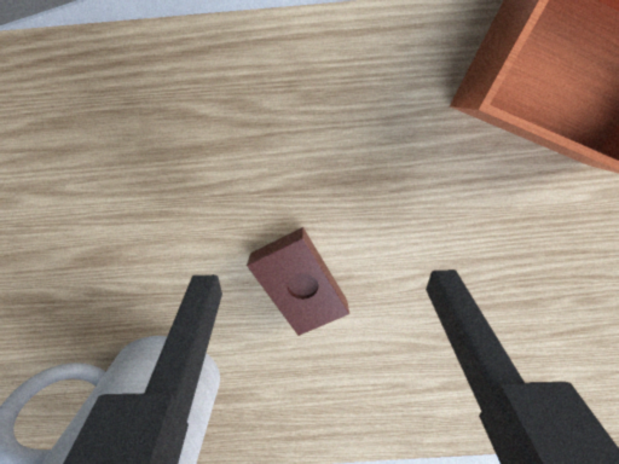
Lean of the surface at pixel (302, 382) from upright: 90 degrees
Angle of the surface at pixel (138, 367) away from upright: 0 degrees
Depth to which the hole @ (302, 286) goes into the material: 0.4 cm
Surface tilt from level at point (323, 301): 0 degrees
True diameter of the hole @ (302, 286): 1.9 cm
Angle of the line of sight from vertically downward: 25 degrees
